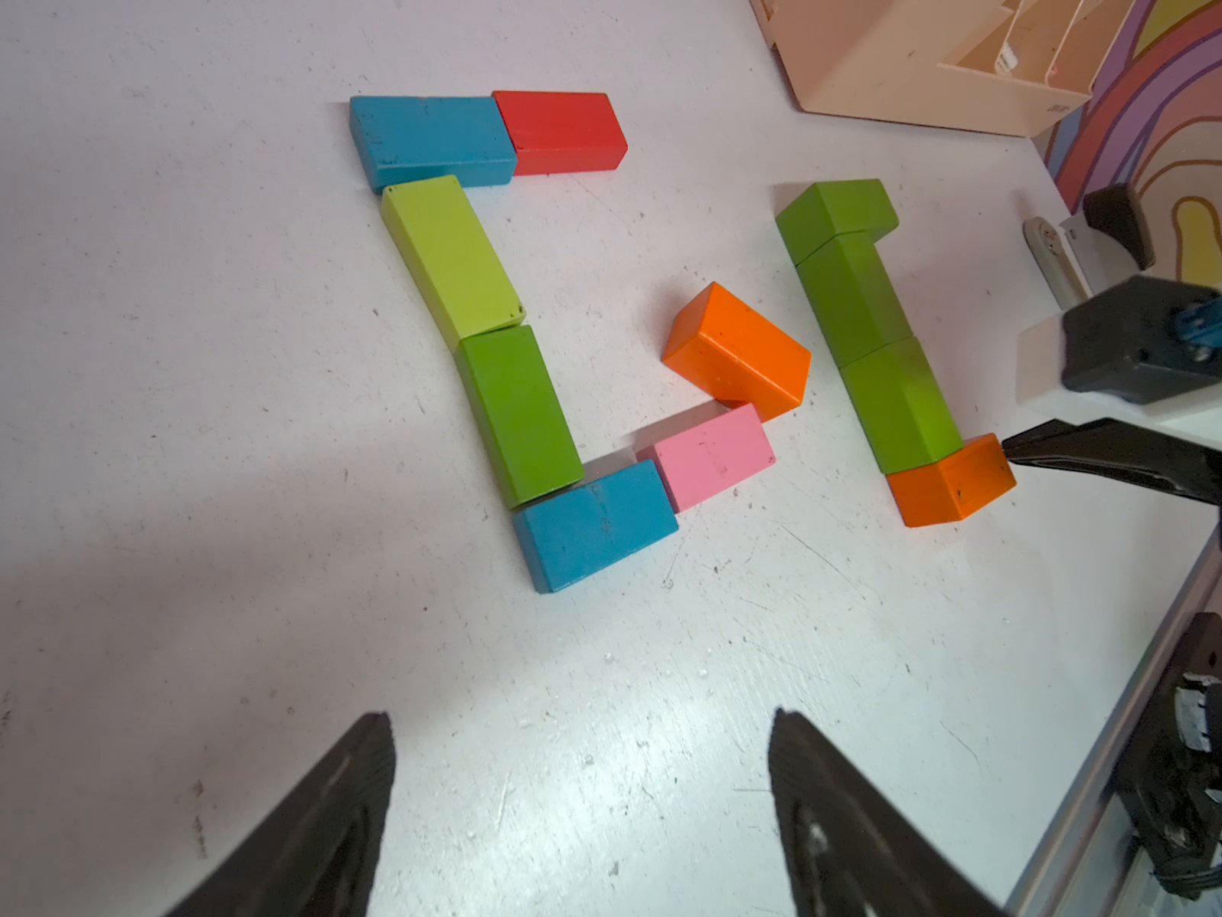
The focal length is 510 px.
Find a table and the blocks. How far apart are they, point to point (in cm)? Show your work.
Table: at (78, 478), depth ≈ 14.5 cm
Blocks: at (516, 405), depth ≈ 18.9 cm
Gap in the image plane ≈ 12.1 cm
Depth gap = 18.9 − 14.5 = 4.4 cm
Total distance = √(gap in the image plane² + depth gap²) = √(12.1² + 4.4²) = 12.9 cm
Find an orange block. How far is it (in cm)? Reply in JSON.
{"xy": [740, 348], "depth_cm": 22.3}
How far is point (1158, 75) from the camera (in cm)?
45.6
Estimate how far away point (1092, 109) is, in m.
0.495
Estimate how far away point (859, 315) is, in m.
0.274
